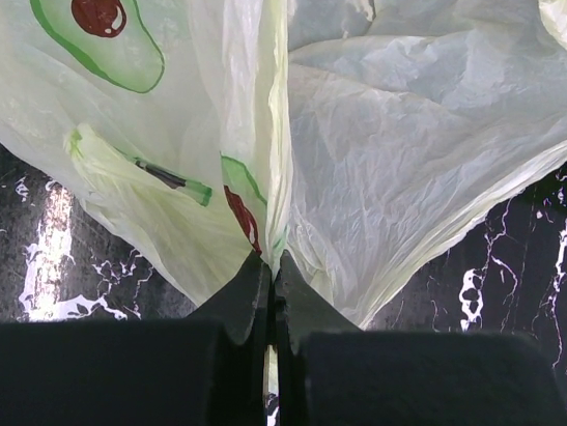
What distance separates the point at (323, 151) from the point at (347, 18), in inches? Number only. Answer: 3.8
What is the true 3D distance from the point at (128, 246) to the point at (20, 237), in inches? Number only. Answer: 2.3
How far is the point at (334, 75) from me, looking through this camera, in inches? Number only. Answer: 10.7
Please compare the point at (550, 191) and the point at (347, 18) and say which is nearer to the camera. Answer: point at (347, 18)
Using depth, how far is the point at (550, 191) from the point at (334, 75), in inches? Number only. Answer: 9.1
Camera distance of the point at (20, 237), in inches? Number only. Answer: 8.9
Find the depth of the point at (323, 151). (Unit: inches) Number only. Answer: 10.7
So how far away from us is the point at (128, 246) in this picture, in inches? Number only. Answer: 9.7
